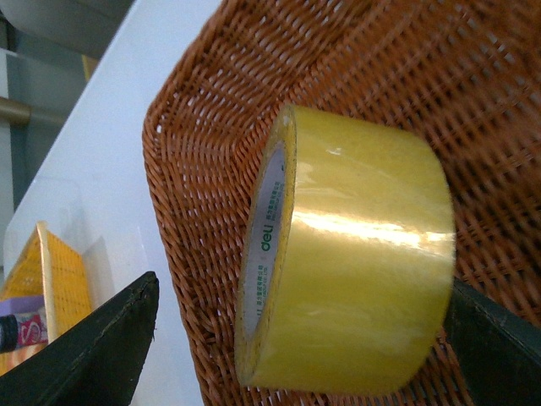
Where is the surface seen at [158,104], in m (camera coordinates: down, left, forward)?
(-0.074, 0.081, 0.242)

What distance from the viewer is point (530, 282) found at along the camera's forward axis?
140 millimetres

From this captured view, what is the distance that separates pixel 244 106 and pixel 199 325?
0.152m

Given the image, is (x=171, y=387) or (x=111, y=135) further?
(x=111, y=135)

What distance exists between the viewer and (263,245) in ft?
0.544

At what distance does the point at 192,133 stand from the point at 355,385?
0.208 meters

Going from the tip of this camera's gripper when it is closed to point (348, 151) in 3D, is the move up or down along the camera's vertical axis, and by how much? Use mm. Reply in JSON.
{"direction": "up", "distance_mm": 39}

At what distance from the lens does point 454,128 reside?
0.537 feet

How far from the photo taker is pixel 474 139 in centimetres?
15.9

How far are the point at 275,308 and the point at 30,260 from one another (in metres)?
0.536

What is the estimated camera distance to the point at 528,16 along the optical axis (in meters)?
0.136

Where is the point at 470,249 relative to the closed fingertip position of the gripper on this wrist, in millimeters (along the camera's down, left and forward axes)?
(-3, -86, 56)

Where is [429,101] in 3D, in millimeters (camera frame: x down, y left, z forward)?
(-54, -82, 172)

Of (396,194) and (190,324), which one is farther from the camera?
(190,324)

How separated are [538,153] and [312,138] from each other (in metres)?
0.111

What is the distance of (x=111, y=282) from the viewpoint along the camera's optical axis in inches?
16.49

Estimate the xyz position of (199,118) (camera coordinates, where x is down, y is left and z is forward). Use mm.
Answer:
(-66, 53, 250)

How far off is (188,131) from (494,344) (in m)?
0.227

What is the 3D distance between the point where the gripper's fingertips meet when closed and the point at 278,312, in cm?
1.4

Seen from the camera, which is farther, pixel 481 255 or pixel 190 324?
pixel 190 324

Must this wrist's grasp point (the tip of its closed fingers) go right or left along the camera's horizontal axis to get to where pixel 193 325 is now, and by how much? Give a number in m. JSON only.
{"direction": "left", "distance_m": 0.053}

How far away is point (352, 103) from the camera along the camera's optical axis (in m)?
0.202

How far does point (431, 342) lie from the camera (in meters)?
0.091

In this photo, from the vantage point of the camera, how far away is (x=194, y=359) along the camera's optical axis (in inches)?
7.61

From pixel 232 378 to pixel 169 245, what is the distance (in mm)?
90

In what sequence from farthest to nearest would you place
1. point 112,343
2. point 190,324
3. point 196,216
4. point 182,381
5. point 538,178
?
1. point 182,381
2. point 196,216
3. point 190,324
4. point 538,178
5. point 112,343

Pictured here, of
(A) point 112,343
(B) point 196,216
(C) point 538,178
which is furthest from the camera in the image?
(B) point 196,216
